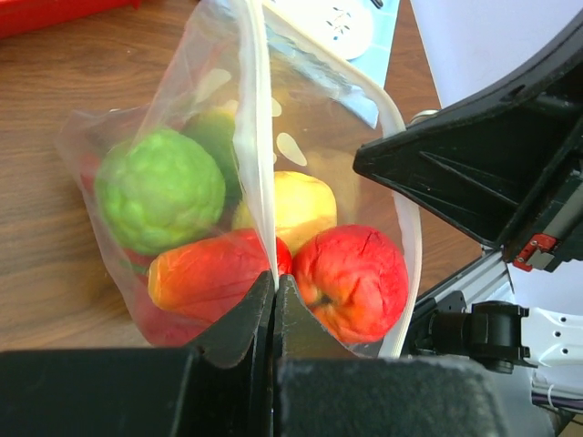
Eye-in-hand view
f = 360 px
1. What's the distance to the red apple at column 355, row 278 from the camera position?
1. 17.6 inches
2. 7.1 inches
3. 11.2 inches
2
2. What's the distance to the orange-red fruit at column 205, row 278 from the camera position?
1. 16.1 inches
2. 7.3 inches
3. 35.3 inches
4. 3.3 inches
2
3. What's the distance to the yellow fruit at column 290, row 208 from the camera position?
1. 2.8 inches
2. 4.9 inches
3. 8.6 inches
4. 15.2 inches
3
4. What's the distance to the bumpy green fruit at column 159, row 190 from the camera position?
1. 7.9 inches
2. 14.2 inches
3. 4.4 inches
1
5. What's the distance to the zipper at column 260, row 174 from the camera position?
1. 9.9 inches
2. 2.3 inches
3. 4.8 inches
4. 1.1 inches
3
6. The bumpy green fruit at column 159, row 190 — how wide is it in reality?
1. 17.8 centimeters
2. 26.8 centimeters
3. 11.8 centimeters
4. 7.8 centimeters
4
